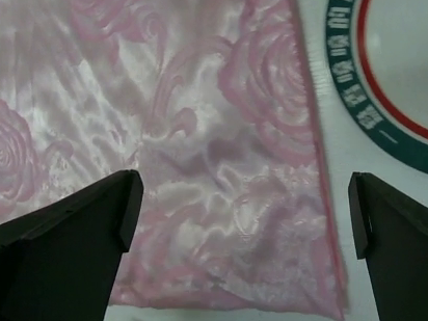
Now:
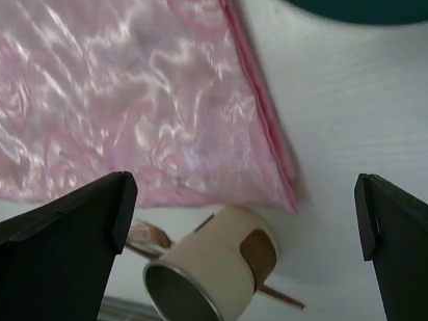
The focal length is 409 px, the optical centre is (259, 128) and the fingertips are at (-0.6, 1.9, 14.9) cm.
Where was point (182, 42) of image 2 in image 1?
[259, 161]
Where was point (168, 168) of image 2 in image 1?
[209, 269]
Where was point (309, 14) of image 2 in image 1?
[399, 163]
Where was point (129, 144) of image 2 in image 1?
[166, 242]
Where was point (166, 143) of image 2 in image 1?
[211, 247]
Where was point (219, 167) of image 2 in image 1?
[268, 273]
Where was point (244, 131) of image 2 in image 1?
[306, 243]
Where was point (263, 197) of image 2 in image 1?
[309, 303]
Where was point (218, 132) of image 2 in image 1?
[277, 241]
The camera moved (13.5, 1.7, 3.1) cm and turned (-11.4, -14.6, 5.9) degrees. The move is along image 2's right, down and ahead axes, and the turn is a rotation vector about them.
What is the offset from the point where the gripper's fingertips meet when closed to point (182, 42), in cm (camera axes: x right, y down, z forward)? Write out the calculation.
In image 1: (259, 161)
Lens distortion: small
With the camera's turn undone = (259, 161) rotated by (11.4, 14.6, -5.9) degrees = (365, 73)
Parallax in x = 365 − 182 = 183 px
Pixels from centre = 365 − 259 = 106 px
Depth = (focal length × move right − pixels from centre × move ahead) / parallax = (409 × 13.5 − 106 × 3.1) / 183 = (5521.5 − 328.6) / 183 = 5192.9 / 183 = 28.4 cm
Right of the camera = (x − centre x) × depth / focal length = (182 − 259) × 28.4 / 409 = -5.3 cm
Down from the camera = (y − centre y) × depth / focal length = (42 − 128) × 28.4 / 409 = -6.0 cm
Offset = (right, down, depth) − fingertips = (-5.3, -6.0, 28.4) − (-0.6, 1.9, 14.9) = (-4.7, -7.9, 13.5) cm
Between the fingers? no
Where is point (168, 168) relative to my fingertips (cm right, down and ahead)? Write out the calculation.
In image 1: (209, 269)
Lens distortion: small
With the camera's turn undone = (209, 269) rotated by (11.4, 14.6, -5.9) degrees = (324, 182)
Parallax in x = 324 − 168 = 156 px
Pixels from centre = 324 − 259 = 65 px
Depth = (focal length × move right − pixels from centre × move ahead) / parallax = (409 × 13.5 − 65 × 3.1) / 156 = (5521.5 − 201.5) / 156 = 5320 / 156 = 34.1 cm
Right of the camera = (x − centre x) × depth / focal length = (168 − 259) × 34.1 / 409 = -7.6 cm
Down from the camera = (y − centre y) × depth / focal length = (168 − 128) × 34.1 / 409 = 3.3 cm
Offset = (right, down, depth) − fingertips = (-7.6, 3.3, 34.1) − (-0.6, 1.9, 14.9) = (-7.0, 1.4, 19.2) cm
Between the fingers? no
